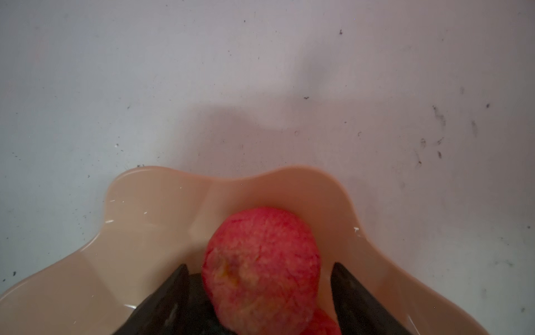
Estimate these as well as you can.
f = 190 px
1. I'd like to know the vertical offset, gripper frame, from my fingers' line to the red-pink apple at x=260, y=261. In inches, please. Roughly is fine.
Up 1 inch
